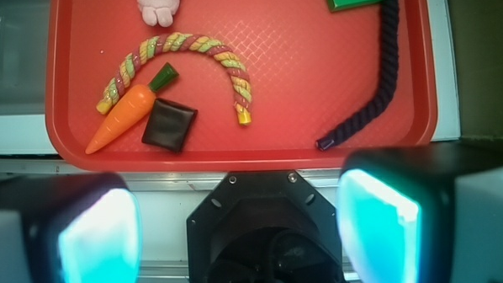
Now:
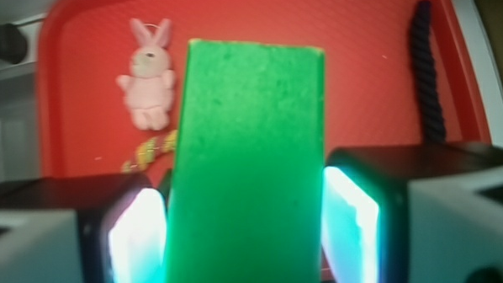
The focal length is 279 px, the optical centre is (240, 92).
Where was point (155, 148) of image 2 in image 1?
[157, 44]
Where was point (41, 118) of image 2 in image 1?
[55, 8]
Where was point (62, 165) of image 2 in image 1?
[67, 55]
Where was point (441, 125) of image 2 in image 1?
[396, 59]
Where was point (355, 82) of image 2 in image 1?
[333, 18]
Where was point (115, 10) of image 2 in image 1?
out of view
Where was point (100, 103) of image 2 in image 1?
[111, 3]
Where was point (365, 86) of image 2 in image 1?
[341, 22]
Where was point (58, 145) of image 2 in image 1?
[67, 35]
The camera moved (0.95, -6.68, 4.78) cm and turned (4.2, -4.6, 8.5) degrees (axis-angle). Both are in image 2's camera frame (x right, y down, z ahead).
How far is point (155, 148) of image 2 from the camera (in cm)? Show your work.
Same point in image 1: (157, 44)
Lens distortion: small
With the camera's turn undone = (157, 44) rotated by (-4.2, 4.6, -8.5) degrees = (177, 76)
Shift in y = 76 − 148 = -72 px
Pixels from centre = 76 − 92 = -16 px
Depth = (focal length × move down − pixels from centre × move ahead) ÷ shift = (279 × (-6.68) − (-16) × 4.78) ÷ (-72) = (-1863.72 − (-76.48)) ÷ (-72) = -1787.24 ÷ (-72) = 24.8 cm
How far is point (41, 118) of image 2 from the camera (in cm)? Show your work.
Same point in image 1: (55, 8)
Lens distortion: too large to triangulate
Depth ≈ 26.9 cm
